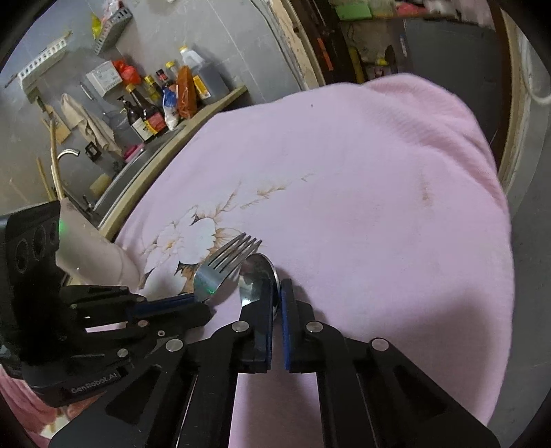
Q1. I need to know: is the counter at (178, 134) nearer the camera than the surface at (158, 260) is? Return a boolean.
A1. False

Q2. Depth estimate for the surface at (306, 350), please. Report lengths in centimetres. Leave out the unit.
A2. 6.9

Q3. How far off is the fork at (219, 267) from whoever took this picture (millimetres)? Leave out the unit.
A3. 144

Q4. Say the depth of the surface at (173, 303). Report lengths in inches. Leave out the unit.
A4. 5.1

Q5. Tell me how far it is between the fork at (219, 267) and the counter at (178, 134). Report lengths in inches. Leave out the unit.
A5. 21.4

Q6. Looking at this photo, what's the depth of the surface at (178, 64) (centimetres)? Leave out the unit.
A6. 58.0

